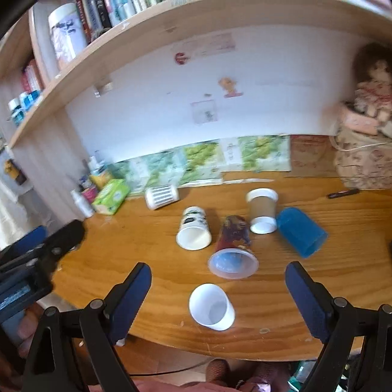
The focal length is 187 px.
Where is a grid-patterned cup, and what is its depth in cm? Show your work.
Location: (161, 196)
Endpoints: (159, 186), (164, 206)
Size in the image = sqrt((164 - 159)^2 + (206 - 186)^2) = 21 px
Physical size ≈ 6.0 cm
Depth = focal length * physical size / size in the image = 187 * 6.0 / 21 = 53.4 cm
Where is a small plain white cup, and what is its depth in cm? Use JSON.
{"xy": [212, 307], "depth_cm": 30.4}
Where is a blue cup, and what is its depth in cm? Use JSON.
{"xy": [301, 231], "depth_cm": 34.5}
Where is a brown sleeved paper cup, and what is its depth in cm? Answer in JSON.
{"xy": [262, 209], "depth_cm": 39.7}
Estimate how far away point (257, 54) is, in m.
0.34
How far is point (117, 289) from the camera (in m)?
0.08
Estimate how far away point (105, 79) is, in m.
0.41
